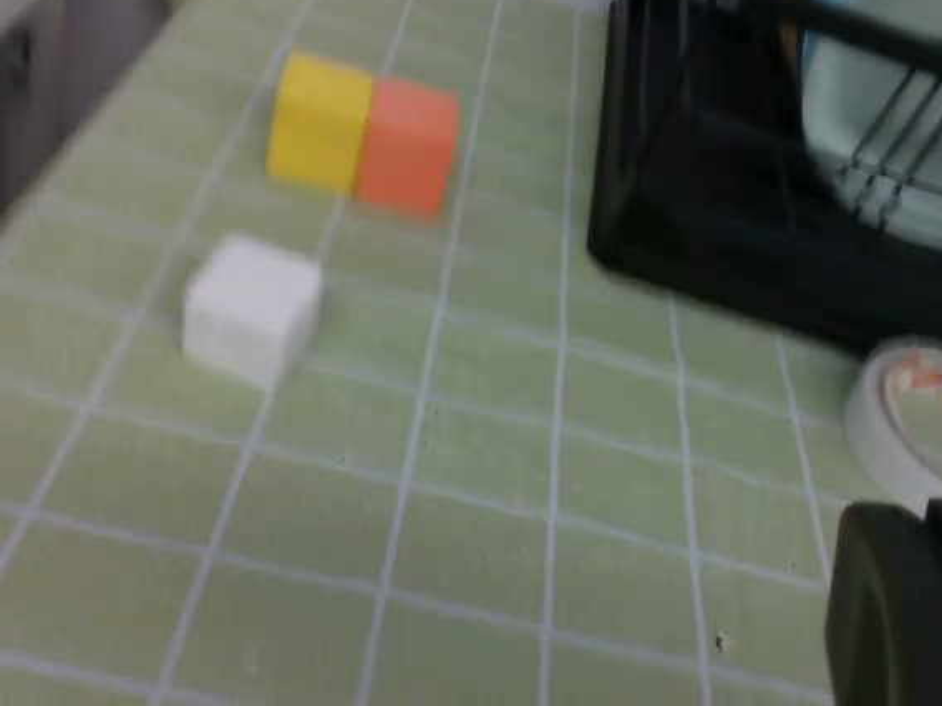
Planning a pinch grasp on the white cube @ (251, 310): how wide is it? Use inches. 1.7 in
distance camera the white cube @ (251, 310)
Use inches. 12.7 in
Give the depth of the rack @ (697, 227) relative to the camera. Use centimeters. 43.5 cm
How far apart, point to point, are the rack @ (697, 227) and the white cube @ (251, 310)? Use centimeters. 20.1 cm
